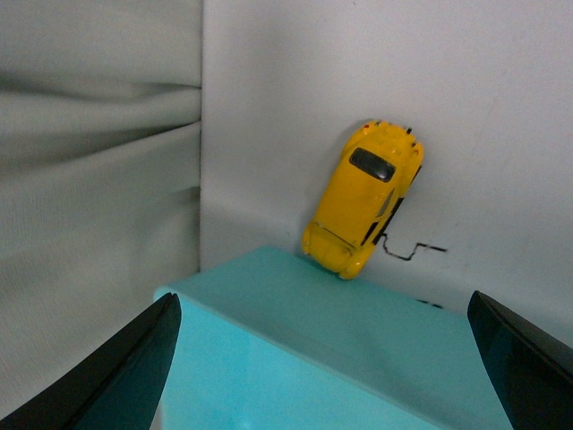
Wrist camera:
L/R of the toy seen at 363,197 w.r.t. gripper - Right.
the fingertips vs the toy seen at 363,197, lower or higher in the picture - Lower.
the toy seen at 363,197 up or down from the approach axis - Down.
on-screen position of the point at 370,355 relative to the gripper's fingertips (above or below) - Below.
